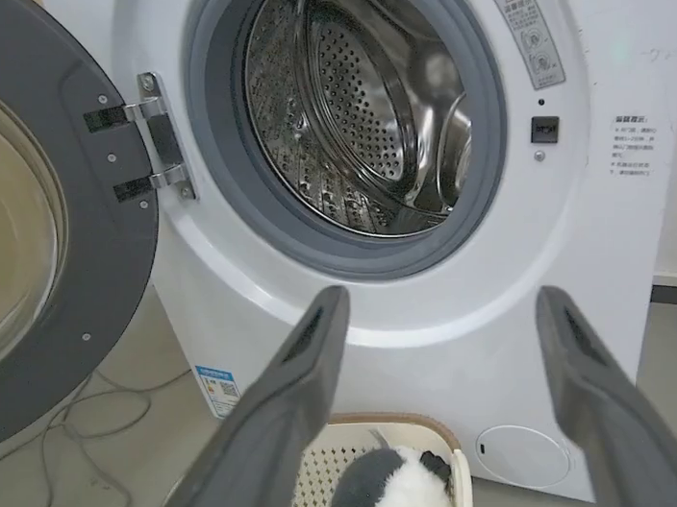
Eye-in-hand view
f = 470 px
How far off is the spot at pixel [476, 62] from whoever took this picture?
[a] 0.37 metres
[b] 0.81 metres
a
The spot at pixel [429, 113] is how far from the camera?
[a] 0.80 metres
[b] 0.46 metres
a
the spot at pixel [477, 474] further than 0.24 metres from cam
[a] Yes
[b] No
a
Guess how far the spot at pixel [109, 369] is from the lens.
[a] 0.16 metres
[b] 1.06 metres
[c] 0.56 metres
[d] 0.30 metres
b
